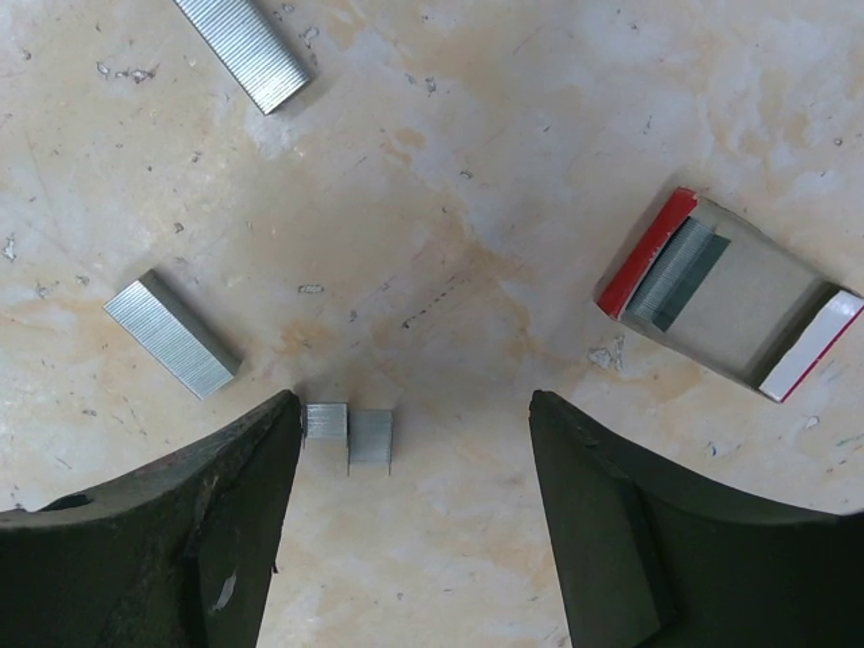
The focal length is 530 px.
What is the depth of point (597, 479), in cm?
9.3
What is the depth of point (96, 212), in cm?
12.4
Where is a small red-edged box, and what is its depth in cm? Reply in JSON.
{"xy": [706, 286], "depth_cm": 15.1}
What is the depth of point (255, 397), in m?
0.149
